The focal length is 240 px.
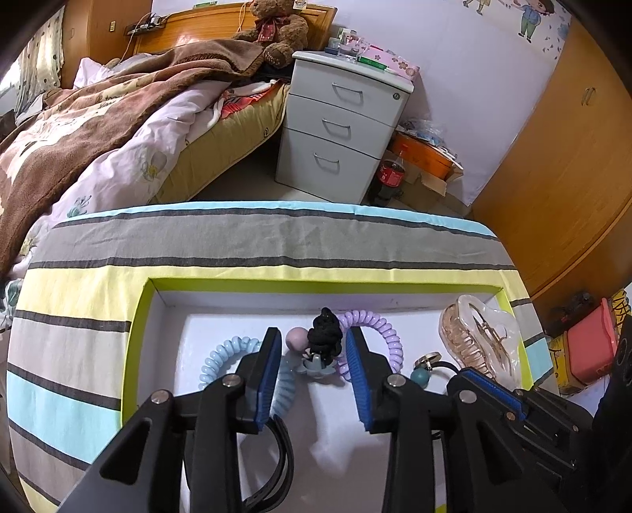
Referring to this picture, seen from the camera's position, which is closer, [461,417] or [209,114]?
[461,417]

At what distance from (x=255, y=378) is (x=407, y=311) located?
0.431 ft

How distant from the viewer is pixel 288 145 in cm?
83.7

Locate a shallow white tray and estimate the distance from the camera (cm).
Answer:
(174, 316), 13.2 cm

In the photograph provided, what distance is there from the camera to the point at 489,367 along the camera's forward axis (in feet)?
0.408

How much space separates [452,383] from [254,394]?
0.386 ft

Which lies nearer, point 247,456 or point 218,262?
point 247,456

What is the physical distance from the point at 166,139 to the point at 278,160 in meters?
0.600

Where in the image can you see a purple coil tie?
(377, 324)

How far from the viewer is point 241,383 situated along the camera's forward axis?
2.91 inches

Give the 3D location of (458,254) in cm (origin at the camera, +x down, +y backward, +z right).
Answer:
(-1.8, -22.9, 15.7)

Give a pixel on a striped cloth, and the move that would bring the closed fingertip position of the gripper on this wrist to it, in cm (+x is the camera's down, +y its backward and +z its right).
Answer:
(237, 241), offset (-5.7, -4.6, -5.6)

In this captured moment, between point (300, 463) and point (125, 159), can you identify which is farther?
point (125, 159)

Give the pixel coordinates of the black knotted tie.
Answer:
(325, 336)

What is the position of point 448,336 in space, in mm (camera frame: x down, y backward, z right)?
(49, -157, 102)

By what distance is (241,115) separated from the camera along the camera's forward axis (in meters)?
0.589

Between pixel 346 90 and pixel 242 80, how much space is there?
1.128 feet

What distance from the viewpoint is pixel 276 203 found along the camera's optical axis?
20.7 cm

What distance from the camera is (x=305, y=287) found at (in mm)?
136

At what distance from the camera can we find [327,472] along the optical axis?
0.101 meters

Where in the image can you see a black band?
(283, 446)

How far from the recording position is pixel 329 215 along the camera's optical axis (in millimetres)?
211

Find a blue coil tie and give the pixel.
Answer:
(225, 359)
